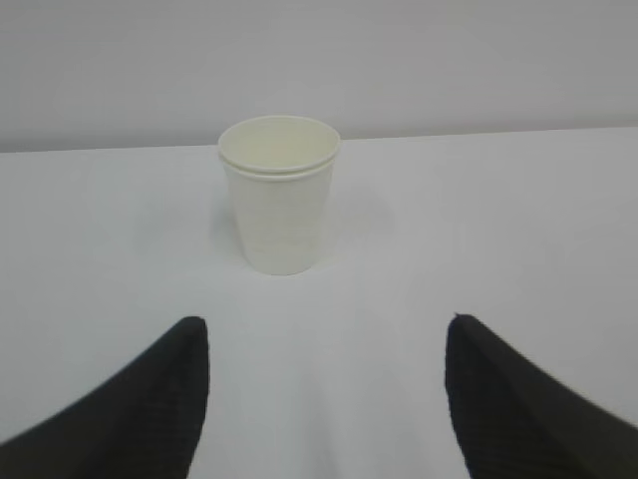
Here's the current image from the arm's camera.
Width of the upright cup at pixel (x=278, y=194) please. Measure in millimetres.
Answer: Close to 60 mm.
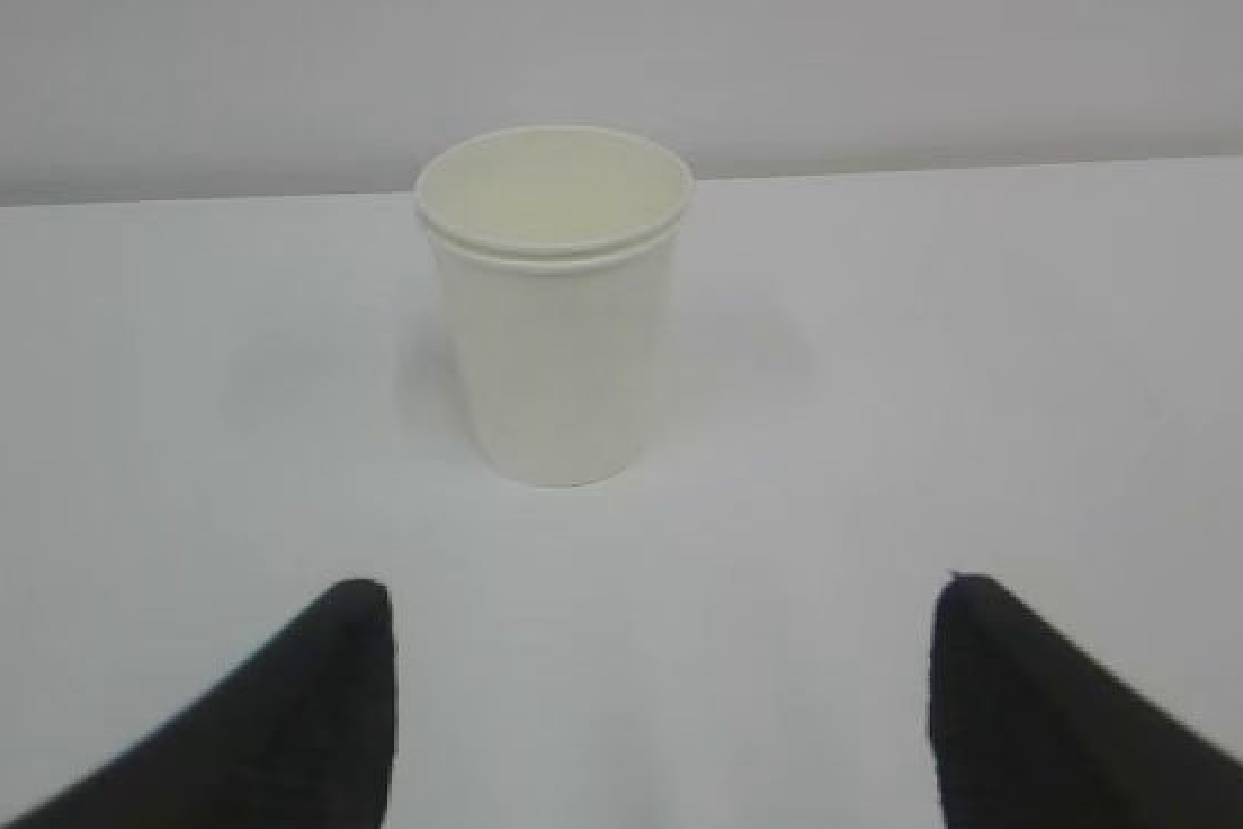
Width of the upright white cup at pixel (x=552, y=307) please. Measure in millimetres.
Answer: Close to 59 mm.
